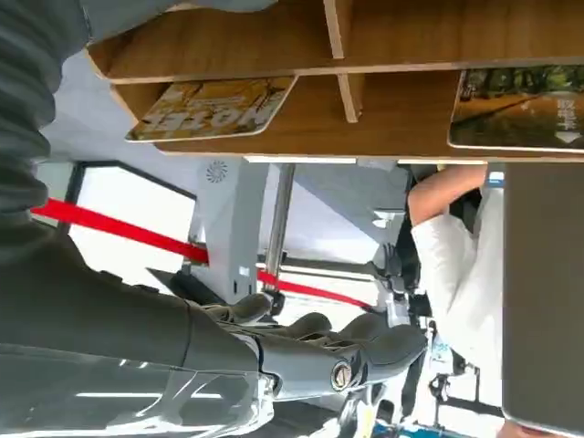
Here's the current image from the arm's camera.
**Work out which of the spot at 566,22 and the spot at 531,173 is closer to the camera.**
the spot at 566,22

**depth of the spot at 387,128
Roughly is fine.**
about 16 cm

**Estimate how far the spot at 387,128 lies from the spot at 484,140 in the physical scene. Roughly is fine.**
about 6 cm

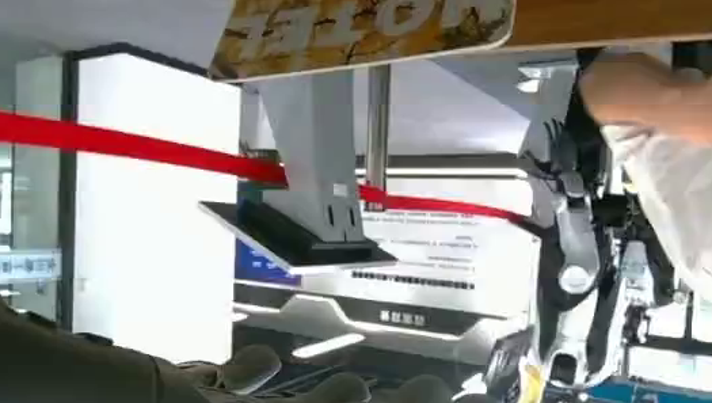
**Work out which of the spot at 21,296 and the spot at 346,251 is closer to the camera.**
the spot at 346,251

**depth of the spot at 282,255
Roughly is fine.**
about 129 cm

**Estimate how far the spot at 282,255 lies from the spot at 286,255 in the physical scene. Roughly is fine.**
about 1 cm

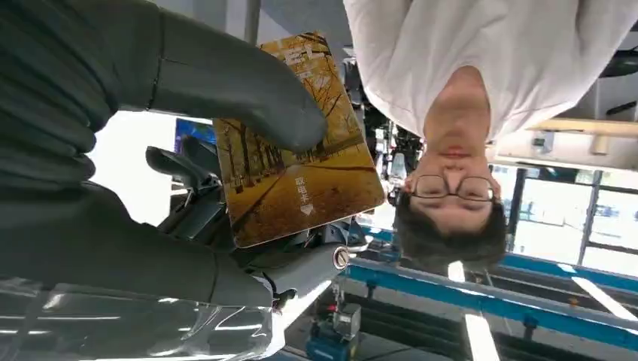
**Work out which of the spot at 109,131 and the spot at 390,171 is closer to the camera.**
the spot at 109,131

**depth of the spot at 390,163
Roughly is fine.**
about 443 cm

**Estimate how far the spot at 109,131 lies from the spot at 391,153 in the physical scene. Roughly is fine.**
about 333 cm

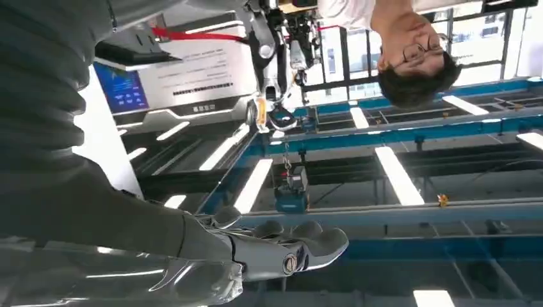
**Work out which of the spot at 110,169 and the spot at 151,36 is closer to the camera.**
the spot at 151,36

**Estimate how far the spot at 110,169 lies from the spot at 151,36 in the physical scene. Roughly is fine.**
about 270 cm

